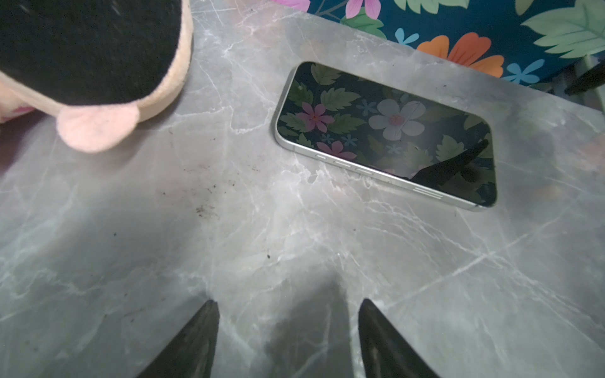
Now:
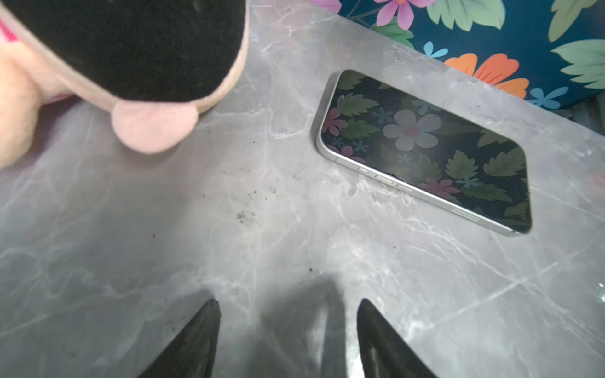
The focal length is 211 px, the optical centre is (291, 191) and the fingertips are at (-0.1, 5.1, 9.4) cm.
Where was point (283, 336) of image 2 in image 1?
[240, 322]
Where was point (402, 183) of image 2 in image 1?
[360, 166]
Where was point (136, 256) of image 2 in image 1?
[98, 254]
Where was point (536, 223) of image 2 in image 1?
[502, 196]
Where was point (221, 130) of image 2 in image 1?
[182, 130]
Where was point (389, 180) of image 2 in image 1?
[347, 164]
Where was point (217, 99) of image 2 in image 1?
[159, 98]
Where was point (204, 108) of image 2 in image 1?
[152, 108]
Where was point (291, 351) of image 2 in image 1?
[248, 336]
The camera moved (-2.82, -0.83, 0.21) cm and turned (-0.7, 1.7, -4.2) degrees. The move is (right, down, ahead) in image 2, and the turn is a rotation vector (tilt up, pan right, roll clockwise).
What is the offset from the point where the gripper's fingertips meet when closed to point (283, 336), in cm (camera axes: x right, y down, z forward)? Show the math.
Match in image 1: (240, 322)
Lens distortion: small
Without the rotation = (240, 322) rotated by (0.7, -1.7, 4.2) degrees = (224, 315)
Parallax in x = 224 - 283 = -59 px
Pixels from centre = 224 - 291 = -67 px
Depth = (focal length * move right - pixels from centre * move ahead) / parallax = (211 * (-2.82) - (-67) * 0.21) / (-59) = (-595.02 - (-14.07)) / (-59) = -580.95 / (-59) = 9.8 cm
Right of the camera: about -0.3 cm
Down from the camera: about 6.3 cm
From the fingertips = (right, down, depth) - fingertips = (-0.3, 6.3, 9.8) - (-0.1, 5.1, 9.4) = (-0.2, 1.2, 0.4) cm
Would closing now pinch that exact spot? maybe
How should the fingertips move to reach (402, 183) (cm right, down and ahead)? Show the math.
Match in image 1: (360, 166)
Lens distortion: small
Without the rotation = (360, 166) rotated by (0.7, -1.7, 4.2) degrees = (355, 168)
Parallax in x = 355 - 402 = -47 px
Pixels from centre = 355 - 291 = 64 px
Depth = (focal length * move right - pixels from centre * move ahead) / parallax = (211 * (-2.82) - 64 * 0.21) / (-47) = (-595.02 - 13.44) / (-47) = -608.46 / (-47) = 12.9 cm
Right of the camera = (x - centre x) * depth / focal length = (402 - 291) * 12.9 / 211 = 6.8 cm
Down from the camera = (y - centre y) * depth / focal length = (183 - 191) * 12.9 / 211 = -0.5 cm
From the fingertips = (right, down, depth) - fingertips = (6.8, -0.5, 12.9) - (-0.1, 5.1, 9.4) = (6.9, -5.6, 3.5) cm
Would closing now pinch that exact spot? no
